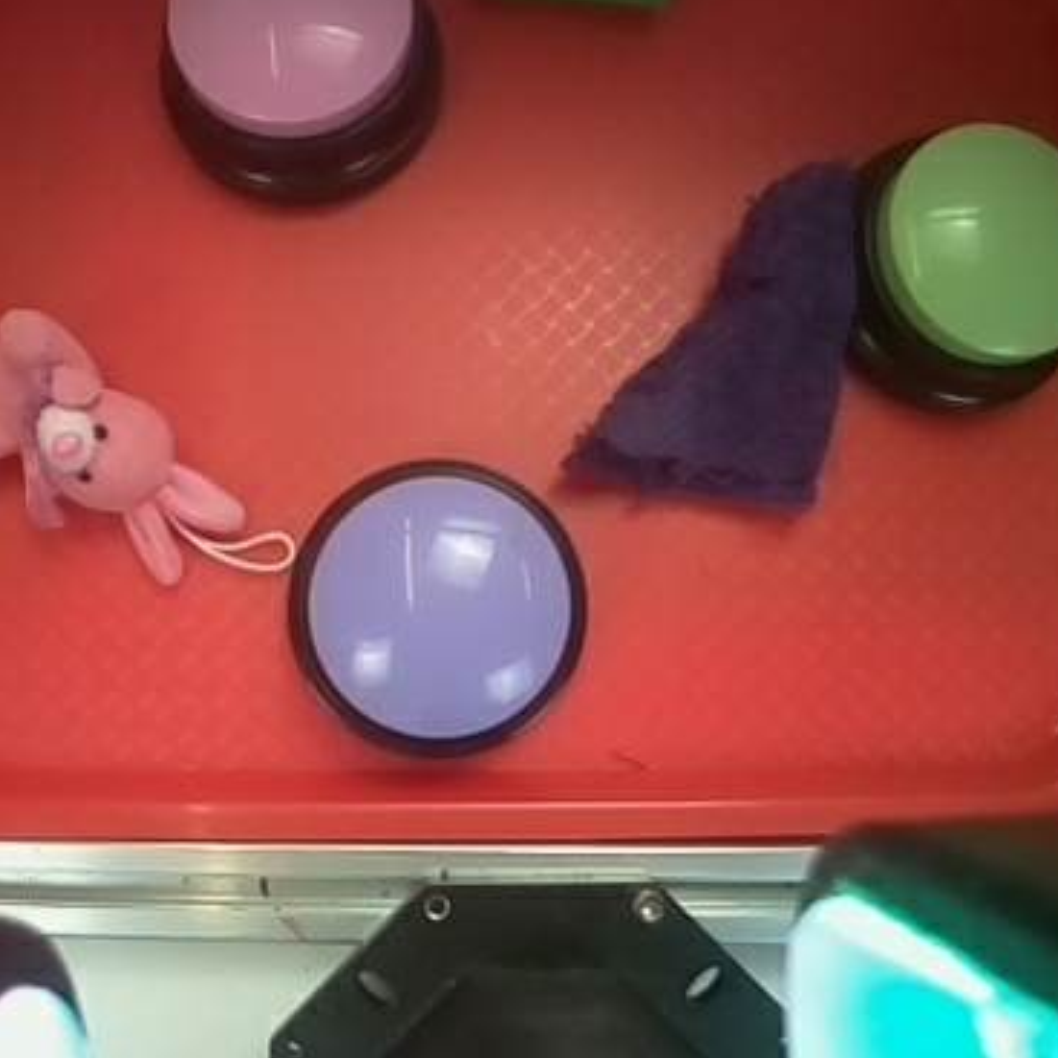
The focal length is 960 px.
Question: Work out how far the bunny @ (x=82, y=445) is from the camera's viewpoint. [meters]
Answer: ~0.252 m

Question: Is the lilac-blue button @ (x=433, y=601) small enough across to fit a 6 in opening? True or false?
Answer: True

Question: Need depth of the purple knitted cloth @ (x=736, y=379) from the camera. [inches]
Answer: ~10.8 in

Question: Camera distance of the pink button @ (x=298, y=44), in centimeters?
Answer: ~26.0 cm

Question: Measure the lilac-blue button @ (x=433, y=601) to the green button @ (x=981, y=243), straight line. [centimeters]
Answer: ~19.1 cm

